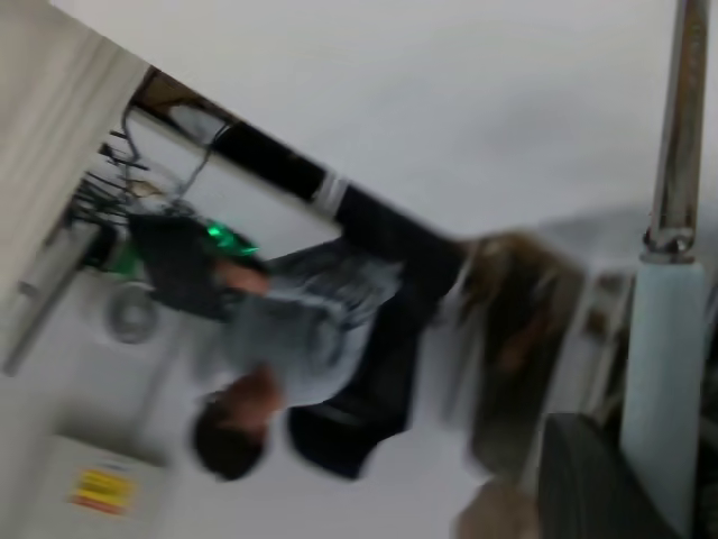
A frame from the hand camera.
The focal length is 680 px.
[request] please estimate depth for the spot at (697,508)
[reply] 11 cm
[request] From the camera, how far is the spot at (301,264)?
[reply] 185 cm
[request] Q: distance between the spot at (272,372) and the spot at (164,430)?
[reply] 155 cm
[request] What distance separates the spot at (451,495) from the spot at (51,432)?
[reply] 209 cm
